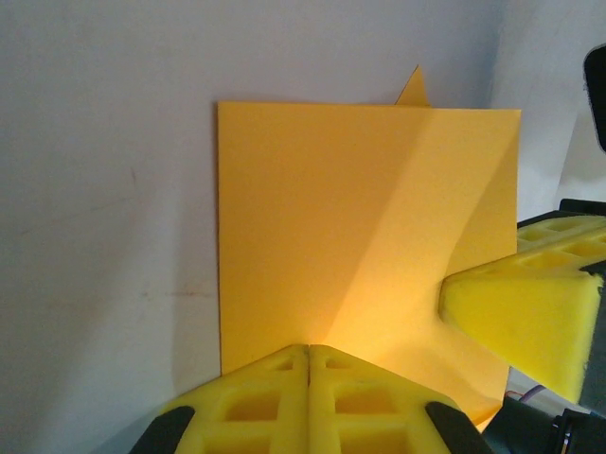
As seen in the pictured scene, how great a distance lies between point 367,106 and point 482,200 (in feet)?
0.17

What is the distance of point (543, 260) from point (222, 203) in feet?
0.32

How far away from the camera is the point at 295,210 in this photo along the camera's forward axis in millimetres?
77

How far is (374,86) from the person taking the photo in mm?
90

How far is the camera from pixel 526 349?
100mm

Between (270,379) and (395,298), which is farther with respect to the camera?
(395,298)

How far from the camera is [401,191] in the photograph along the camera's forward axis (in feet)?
0.32

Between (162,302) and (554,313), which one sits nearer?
(162,302)

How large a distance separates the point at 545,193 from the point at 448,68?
0.36 metres

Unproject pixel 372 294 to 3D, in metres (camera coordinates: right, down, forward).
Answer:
(0.018, 0.018, 0.098)

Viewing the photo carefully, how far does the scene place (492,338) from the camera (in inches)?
4.13

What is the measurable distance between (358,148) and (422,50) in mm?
43

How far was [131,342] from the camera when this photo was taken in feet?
0.19

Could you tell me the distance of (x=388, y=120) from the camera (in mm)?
89

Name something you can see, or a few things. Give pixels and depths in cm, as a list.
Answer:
- white table [103,189]: 4.8 cm
- folded orange-yellow paper [359,218]: 8.9 cm

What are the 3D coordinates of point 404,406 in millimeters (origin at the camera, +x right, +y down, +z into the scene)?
(17, 31, 63)

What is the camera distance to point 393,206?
96 mm

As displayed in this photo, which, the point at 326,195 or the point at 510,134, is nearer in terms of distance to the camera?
the point at 326,195
